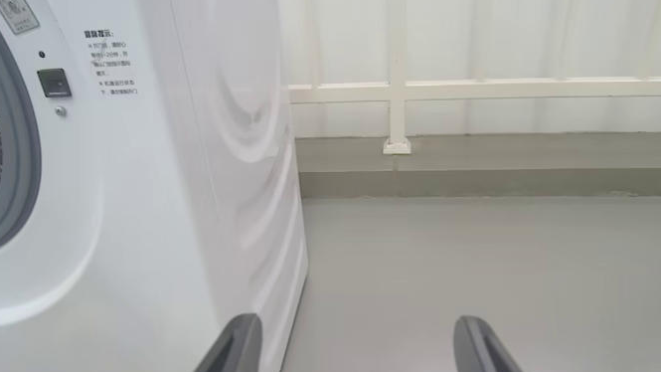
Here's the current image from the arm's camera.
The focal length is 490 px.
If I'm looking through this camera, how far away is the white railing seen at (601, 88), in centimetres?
111.7 cm
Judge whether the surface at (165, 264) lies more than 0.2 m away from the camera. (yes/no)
yes
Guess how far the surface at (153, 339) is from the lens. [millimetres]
487 mm
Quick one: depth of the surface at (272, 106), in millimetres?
680 mm
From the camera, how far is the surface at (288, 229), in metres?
0.760 m
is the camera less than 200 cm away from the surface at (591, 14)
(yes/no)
yes
